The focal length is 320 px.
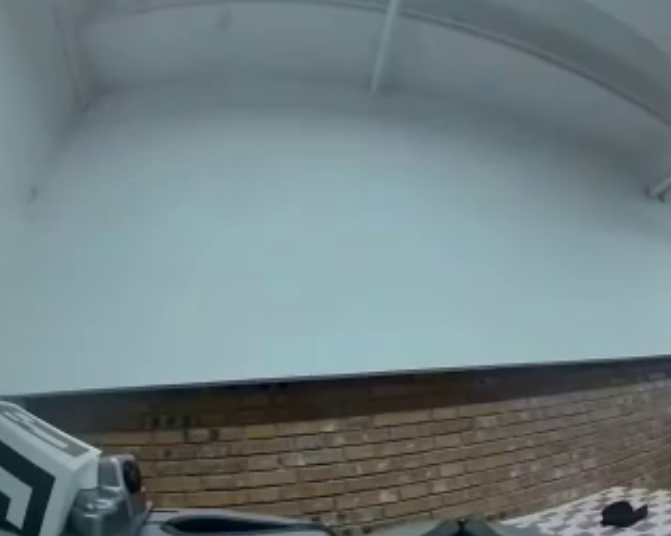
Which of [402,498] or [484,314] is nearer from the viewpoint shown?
[402,498]

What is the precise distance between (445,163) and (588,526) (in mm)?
1794

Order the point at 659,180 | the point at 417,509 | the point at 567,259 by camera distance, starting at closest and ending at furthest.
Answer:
the point at 417,509 → the point at 567,259 → the point at 659,180

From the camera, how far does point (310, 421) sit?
1169mm

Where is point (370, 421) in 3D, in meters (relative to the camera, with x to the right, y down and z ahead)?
(0.106, 0.580, 1.161)

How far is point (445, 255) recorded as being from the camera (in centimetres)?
138.8

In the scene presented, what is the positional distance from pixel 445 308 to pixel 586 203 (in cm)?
129.1

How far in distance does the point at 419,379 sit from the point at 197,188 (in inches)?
49.94

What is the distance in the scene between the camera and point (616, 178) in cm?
183.3

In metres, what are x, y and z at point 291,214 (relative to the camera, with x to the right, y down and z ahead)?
(-0.184, -0.222, 1.474)

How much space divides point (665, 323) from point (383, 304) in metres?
1.721

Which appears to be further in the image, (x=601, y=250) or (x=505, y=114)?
(x=505, y=114)

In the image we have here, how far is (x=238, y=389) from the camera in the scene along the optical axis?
1.236 m

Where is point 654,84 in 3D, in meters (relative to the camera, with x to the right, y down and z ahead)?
(2.009, -1.545, 1.541)

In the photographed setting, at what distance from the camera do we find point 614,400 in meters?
1.139

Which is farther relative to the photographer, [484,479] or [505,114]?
[505,114]

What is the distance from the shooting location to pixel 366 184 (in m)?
1.564

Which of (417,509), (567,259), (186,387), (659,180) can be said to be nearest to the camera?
(417,509)

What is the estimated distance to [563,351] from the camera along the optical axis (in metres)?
1.153

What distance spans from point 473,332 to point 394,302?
345 mm

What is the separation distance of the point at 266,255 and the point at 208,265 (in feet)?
0.746

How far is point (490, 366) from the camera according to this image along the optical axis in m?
1.133

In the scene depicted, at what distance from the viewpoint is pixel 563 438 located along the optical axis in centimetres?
106.2
